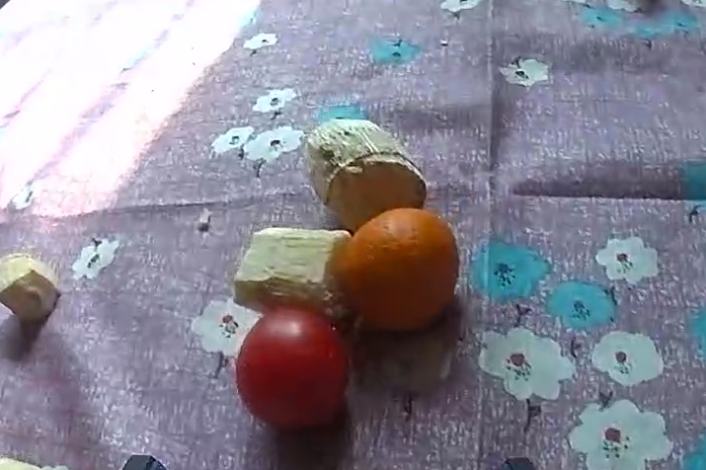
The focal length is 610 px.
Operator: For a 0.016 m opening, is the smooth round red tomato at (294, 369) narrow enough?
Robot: No
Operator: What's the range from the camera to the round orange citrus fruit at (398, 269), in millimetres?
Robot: ~166 mm
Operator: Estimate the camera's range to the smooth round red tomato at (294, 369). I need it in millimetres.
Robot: ~160 mm
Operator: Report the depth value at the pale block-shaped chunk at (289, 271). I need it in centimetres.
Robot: ~17.6 cm
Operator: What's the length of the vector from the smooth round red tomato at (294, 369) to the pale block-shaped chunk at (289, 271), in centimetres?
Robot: ~3.1 cm
